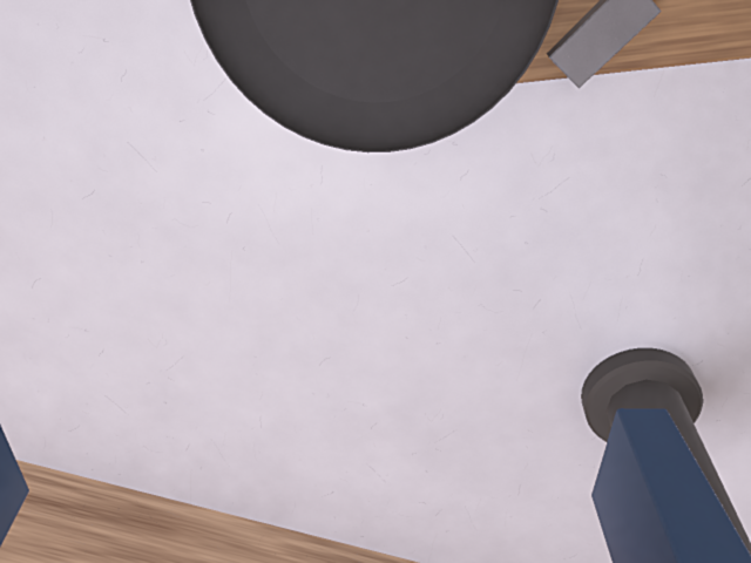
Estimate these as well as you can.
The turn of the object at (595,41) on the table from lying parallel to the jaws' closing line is 49 degrees.
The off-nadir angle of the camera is 30 degrees.
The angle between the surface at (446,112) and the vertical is 59 degrees.
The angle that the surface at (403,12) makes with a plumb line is 90 degrees.
